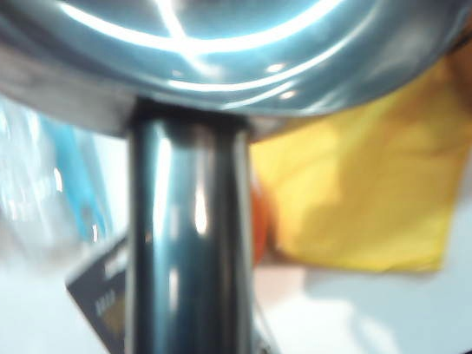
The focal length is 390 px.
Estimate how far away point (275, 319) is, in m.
0.27
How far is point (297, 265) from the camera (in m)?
0.27
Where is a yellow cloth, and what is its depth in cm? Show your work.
Position in the image: (361, 181)
Edge pixels: (275, 237), (468, 152)
Size in the image = sqrt((468 - 275)^2 + (237 - 152)^2) = 211 px
True size: about 13.5 cm
Depth = focal length * true size / size in the image = 390 * 13.5 / 211 = 25.0 cm
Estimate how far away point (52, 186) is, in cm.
26.7
